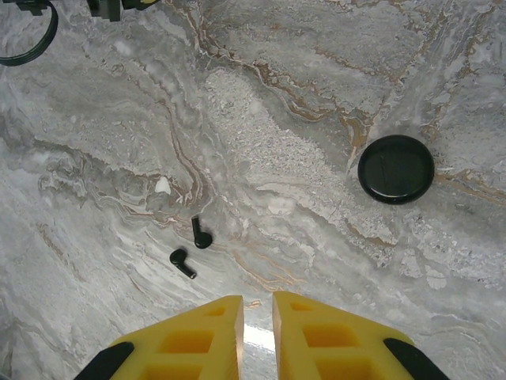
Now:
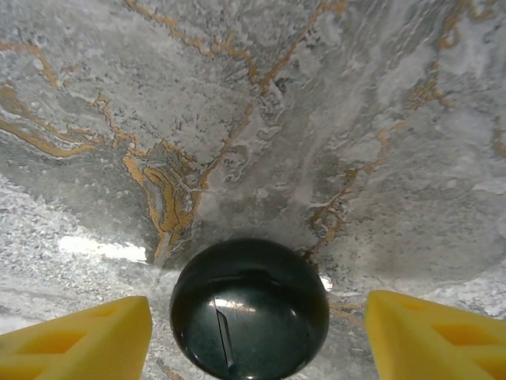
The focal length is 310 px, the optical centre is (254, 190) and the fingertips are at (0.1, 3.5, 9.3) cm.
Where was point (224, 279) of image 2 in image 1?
[383, 146]
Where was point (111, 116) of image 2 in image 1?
[336, 102]
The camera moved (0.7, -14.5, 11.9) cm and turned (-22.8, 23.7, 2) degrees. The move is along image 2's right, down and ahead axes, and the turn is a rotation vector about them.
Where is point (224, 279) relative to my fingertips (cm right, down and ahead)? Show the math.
Match in image 1: (383, 146)
Lens distortion: small
With the camera's turn undone = (383, 146) rotated by (22.8, -23.7, -2) degrees = (251, 11)
Shift in y = 11 - 279 = -268 px
Pixels from centre = 11 - 190 = -179 px
Depth = (focal length * move down - pixels from centre * move ahead) / shift = (310 * (-14.5) - (-179) * 11.9) / (-268) = (-4495 - (-2130.1)) / (-268) = -2364.9 / (-268) = 8.8 cm
Right of the camera = (x - centre x) * depth / focal length = (224 - 254) * 8.8 / 310 = -0.9 cm
Down from the camera = (y - centre y) * depth / focal length = (279 - 190) * 8.8 / 310 = 2.5 cm
Offset = (right, down, depth) - fingertips = (-0.9, 2.5, 8.8) - (0.1, 3.5, 9.3) = (-1.0, -1.0, -0.5) cm
Is that point where the fingertips would close? maybe
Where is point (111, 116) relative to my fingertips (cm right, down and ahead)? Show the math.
Match in image 1: (336, 102)
Lens distortion: small
With the camera's turn undone = (336, 102) rotated by (22.8, -23.7, -2) degrees = (201, -56)
Shift in y = -56 - 116 = -172 px
Pixels from centre = -56 - 190 = -246 px
Depth = (focal length * move down - pixels from centre * move ahead) / shift = (310 * (-14.5) - (-246) * 11.9) / (-172) = (-4495 - (-2927.4)) / (-172) = -1567.6 / (-172) = 9.1 cm
Right of the camera = (x - centre x) * depth / focal length = (111 - 254) * 9.1 / 310 = -4.2 cm
Down from the camera = (y - centre y) * depth / focal length = (116 - 190) * 9.1 / 310 = -2.2 cm
Offset = (right, down, depth) - fingertips = (-4.2, -2.2, 9.1) - (0.1, 3.5, 9.3) = (-4.3, -5.7, -0.2) cm
Is that point where the fingertips would close? no
